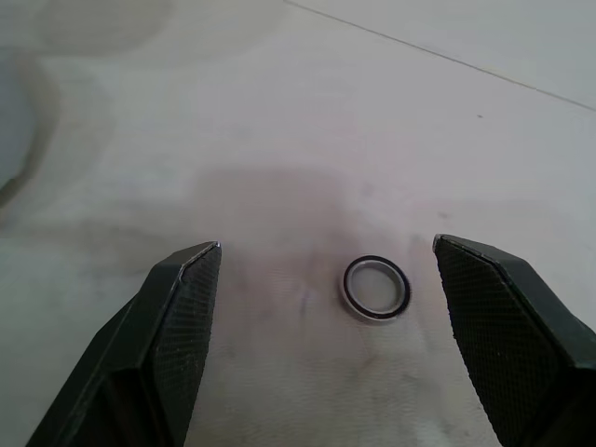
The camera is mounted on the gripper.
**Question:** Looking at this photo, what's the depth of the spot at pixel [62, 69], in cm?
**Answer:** ~14.5 centimeters.

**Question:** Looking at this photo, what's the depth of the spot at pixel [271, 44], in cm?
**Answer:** ~17.2 centimeters.

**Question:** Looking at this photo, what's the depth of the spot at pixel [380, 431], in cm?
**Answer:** ~9.2 centimeters.

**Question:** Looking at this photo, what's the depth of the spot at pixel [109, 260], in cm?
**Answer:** ~10.6 centimeters.

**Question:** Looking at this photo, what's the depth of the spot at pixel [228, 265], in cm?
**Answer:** ~10.9 centimeters.

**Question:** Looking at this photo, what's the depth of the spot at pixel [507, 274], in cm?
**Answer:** ~7.2 centimeters.

